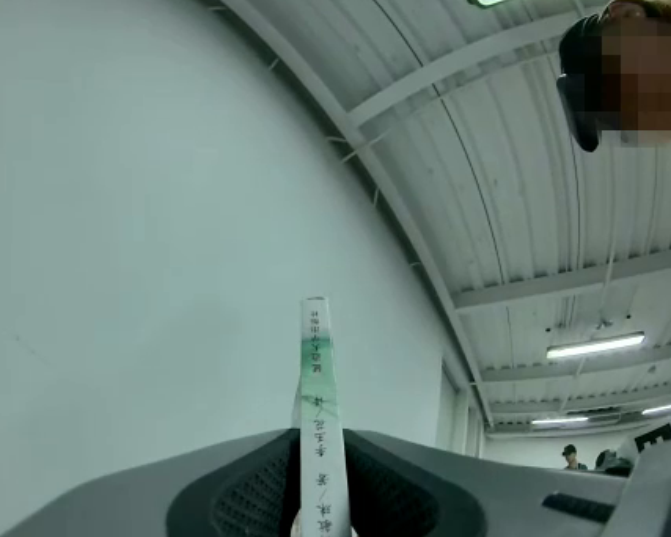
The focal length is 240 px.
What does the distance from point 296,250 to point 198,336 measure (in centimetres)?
53.7

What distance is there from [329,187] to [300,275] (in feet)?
2.11

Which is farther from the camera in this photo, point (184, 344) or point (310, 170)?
point (310, 170)

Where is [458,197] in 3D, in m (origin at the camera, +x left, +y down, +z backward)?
(-0.943, -0.574, -1.775)

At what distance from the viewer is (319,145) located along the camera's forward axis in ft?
4.73

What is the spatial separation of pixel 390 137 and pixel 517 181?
96.5 cm

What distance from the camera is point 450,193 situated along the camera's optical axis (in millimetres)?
1776

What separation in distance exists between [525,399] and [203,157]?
596.3 cm

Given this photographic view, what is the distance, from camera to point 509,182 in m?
1.56

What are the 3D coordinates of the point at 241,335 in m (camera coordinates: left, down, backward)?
(0.289, 0.199, -0.676)

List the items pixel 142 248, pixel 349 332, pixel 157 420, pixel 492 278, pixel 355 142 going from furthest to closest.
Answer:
1. pixel 492 278
2. pixel 355 142
3. pixel 349 332
4. pixel 142 248
5. pixel 157 420

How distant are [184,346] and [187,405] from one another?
0.520ft

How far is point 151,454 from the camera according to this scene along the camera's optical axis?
35.9 centimetres

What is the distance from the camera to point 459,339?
2587mm

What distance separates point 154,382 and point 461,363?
349.7 cm

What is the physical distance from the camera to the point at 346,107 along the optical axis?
1411 mm

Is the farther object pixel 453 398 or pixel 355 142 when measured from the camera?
pixel 453 398

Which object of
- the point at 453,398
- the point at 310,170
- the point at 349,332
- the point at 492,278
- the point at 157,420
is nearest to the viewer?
the point at 157,420

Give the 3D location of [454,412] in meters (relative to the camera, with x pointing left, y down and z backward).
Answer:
(-1.876, 2.112, -3.038)

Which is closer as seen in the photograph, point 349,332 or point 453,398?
point 349,332

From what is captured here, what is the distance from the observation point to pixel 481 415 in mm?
4088

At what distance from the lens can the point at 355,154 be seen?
167.3 centimetres

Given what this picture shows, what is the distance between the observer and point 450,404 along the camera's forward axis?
113.45 inches
